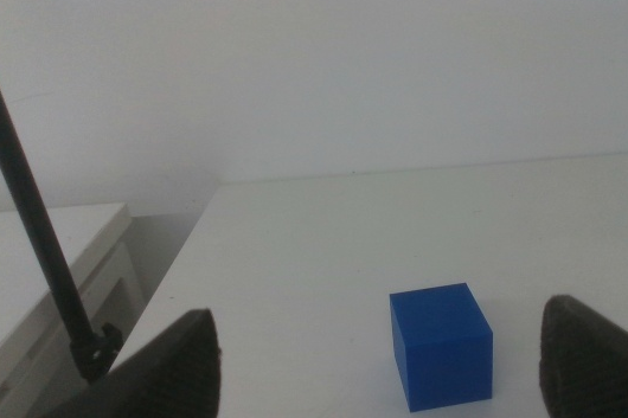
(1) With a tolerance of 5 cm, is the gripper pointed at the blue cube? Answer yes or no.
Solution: No
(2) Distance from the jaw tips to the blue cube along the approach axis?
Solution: Still 15.2 cm.
